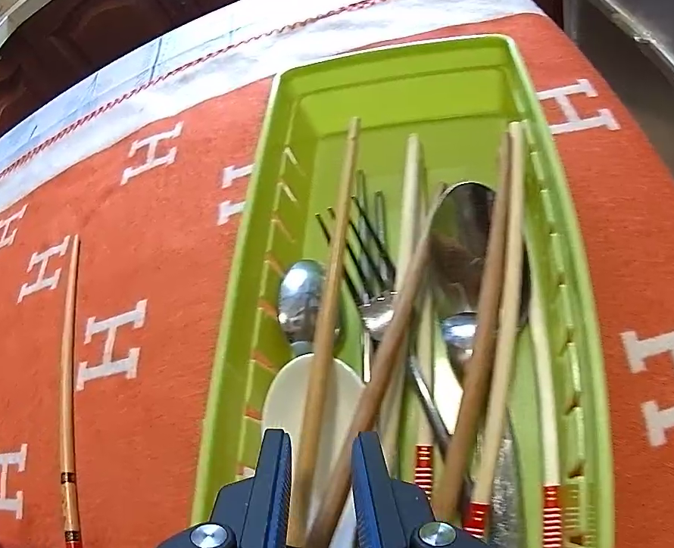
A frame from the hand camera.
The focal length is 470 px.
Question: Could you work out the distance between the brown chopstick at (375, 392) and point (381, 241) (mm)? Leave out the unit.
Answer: 76

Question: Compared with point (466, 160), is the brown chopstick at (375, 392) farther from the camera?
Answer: No.

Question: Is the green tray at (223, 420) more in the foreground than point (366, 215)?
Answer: Yes.

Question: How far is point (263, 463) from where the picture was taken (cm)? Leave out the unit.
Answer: 9.9

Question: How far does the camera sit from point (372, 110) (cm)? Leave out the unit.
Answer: 23.7

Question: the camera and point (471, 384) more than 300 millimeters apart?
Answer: No.

